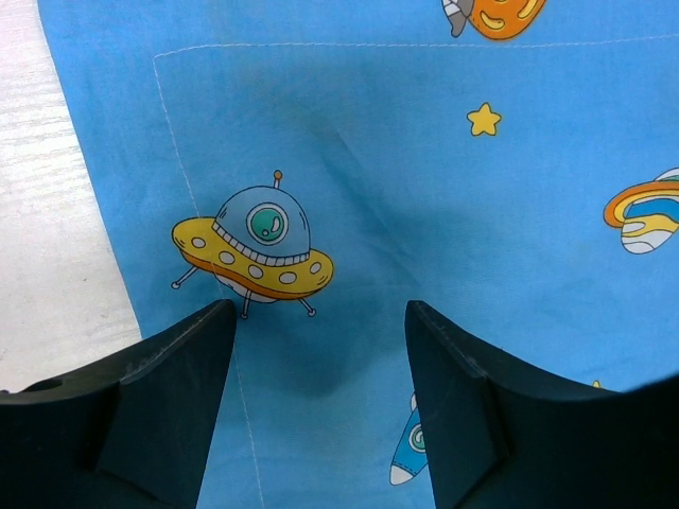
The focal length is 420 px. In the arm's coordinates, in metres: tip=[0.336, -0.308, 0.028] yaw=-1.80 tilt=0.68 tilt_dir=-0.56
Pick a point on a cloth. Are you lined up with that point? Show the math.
Cloth: at (321, 164)
Going straight down, the gripper lands at: (317, 303)
Offset right in the picture ≈ 0.001 m
Offset up in the picture ≈ 0.049 m
Picture right, in the arm's axes = (cos(yaw), sin(yaw)) = (cos(-1.80), sin(-1.80)) = (-0.227, -0.974)
Picture up, in the arm's axes = (-sin(yaw), cos(yaw)) = (0.974, -0.227)
Move = offset right · picture right + offset up · picture up = 0.001 · (-0.227, -0.974) + 0.049 · (0.974, -0.227) = (0.047, -0.012) m
Goal = tip + move = (0.336, -0.308) + (0.047, -0.012) = (0.383, -0.320) m
Distance to move = √(0.047² + (-0.012)²) = 0.049 m
Lined up (within 0.02 m)? 0.049 ≥ 0.02, so no
